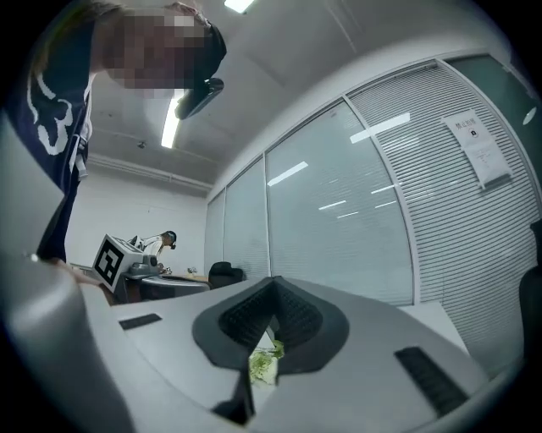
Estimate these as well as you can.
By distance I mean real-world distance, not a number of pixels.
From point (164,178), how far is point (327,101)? 3.24 m.
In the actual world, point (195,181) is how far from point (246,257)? 2.33 m.
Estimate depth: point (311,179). 1.02 m.
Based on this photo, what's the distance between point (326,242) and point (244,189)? 1.37 m.
